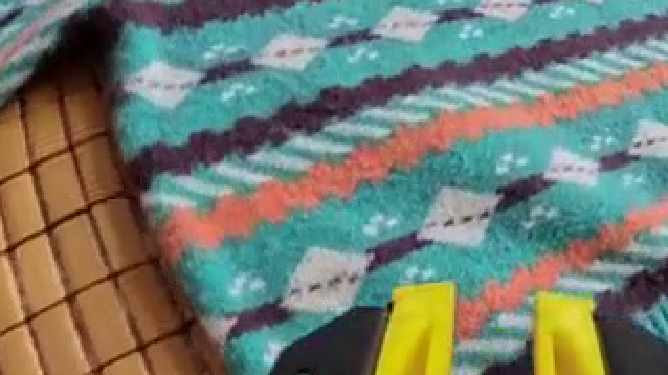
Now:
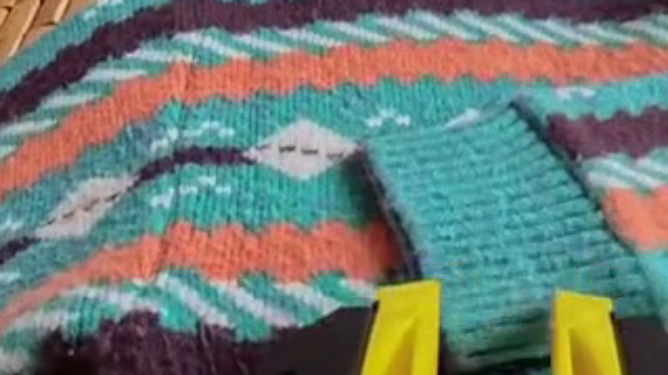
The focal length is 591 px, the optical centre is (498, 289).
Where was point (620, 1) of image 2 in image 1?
out of view
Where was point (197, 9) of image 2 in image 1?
out of view
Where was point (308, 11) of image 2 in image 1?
out of view
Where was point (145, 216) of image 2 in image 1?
out of view
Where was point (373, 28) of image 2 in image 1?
out of view
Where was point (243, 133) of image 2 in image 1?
out of view
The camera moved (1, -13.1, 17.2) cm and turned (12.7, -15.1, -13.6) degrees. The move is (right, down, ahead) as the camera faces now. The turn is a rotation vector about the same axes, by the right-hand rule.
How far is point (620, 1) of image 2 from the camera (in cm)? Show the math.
Same point in image 1: out of view, so can't triangulate
Estimated depth ~ 29.1 cm
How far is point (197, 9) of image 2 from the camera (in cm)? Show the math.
Same point in image 1: out of view, so can't triangulate
Estimated depth ~ 23.3 cm
